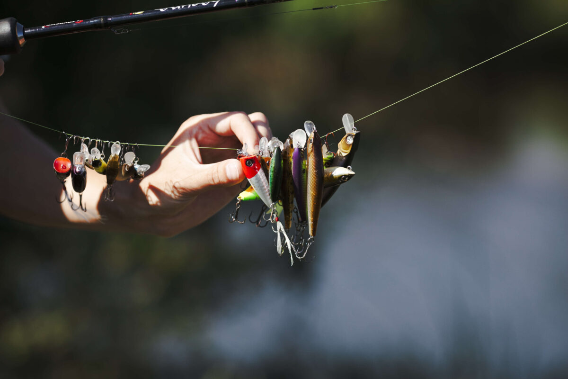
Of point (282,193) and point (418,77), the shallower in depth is point (282,193).
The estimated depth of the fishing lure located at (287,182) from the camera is six hundred forty-six millimetres.
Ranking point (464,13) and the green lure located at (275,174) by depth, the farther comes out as point (464,13).
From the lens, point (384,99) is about nine hundred sixty-six millimetres away.
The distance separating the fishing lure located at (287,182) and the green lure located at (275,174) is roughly twenty-two millimetres.
